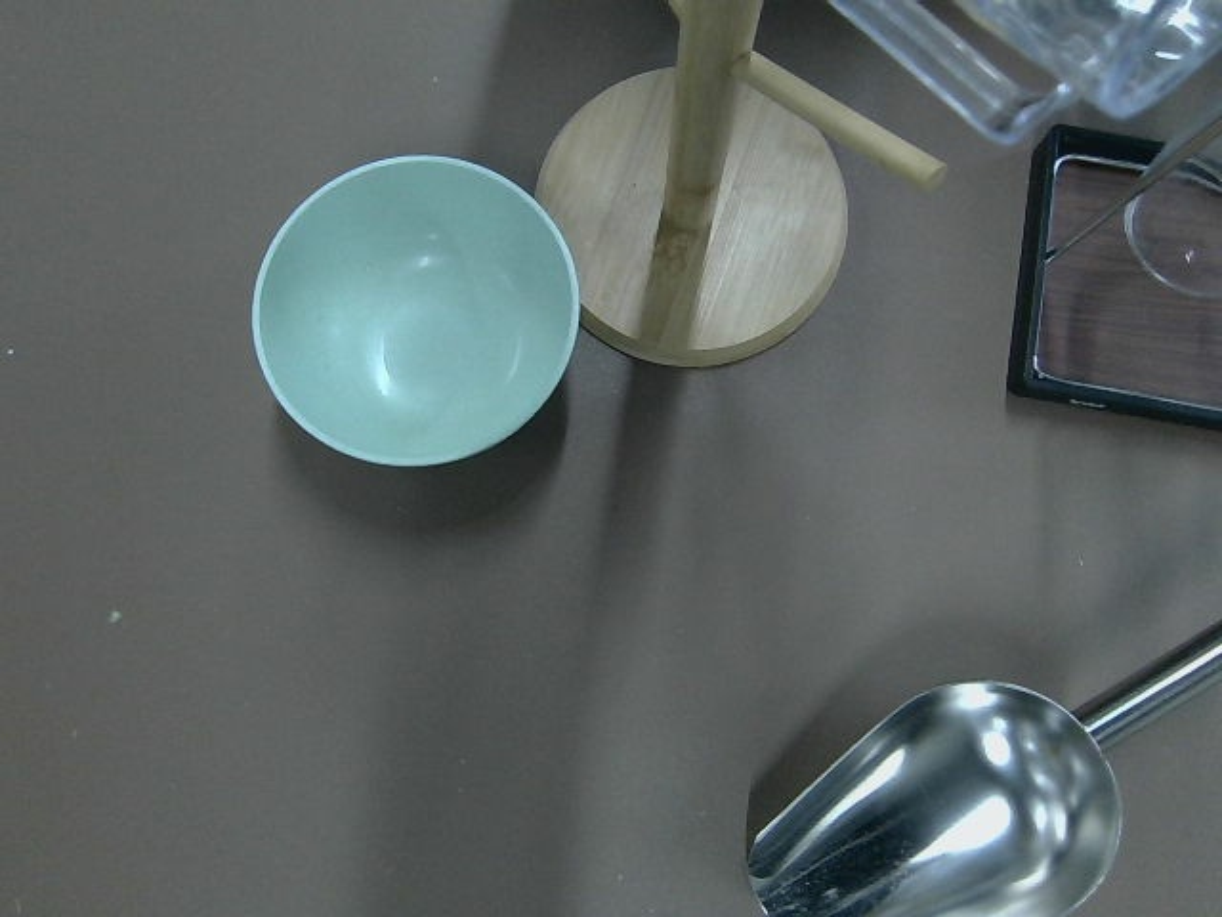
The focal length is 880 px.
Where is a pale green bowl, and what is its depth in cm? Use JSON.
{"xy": [417, 285], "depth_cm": 41.1}
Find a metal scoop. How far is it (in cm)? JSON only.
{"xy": [974, 807], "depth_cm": 36.5}
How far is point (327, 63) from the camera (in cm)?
44.7
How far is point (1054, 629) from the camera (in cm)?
39.4
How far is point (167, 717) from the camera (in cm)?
38.9
